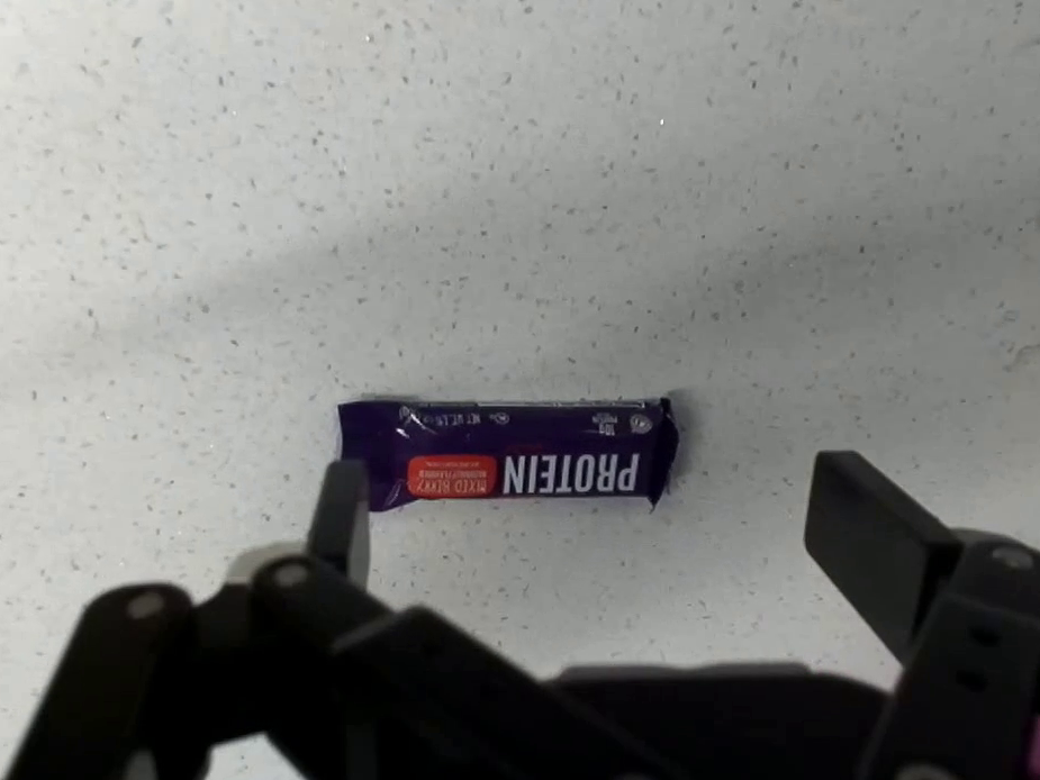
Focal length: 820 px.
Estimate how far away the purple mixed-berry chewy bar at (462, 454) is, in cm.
33.2
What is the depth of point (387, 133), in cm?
29.4
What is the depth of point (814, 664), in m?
0.411
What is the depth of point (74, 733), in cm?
8.3
